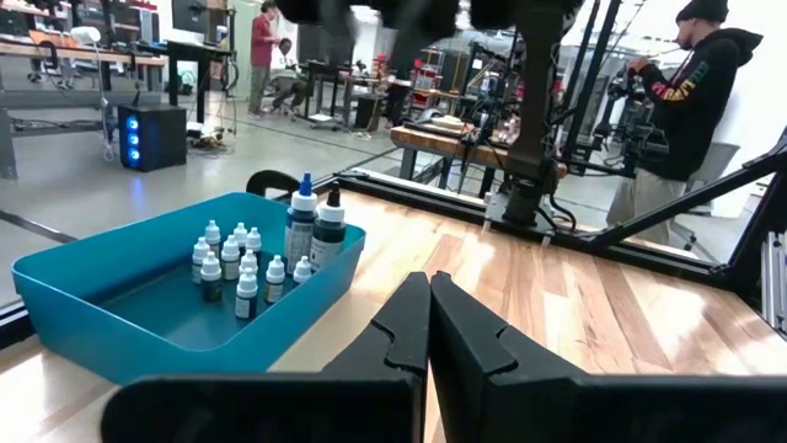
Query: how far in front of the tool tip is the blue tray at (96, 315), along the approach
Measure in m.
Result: 0.13 m
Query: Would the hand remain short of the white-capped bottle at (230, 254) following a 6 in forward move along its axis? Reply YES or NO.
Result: YES
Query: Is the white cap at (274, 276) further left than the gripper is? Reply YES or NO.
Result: YES
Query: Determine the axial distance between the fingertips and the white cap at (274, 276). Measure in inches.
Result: 10 in
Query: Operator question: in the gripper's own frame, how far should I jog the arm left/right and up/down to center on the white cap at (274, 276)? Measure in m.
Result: 0.13 m to the left / 0.13 m down
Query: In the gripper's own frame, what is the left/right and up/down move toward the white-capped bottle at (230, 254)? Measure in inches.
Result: 7 in to the left / 5 in down
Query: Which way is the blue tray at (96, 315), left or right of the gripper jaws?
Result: Left
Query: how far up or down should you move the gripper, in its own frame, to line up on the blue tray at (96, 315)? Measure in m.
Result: 0.09 m down
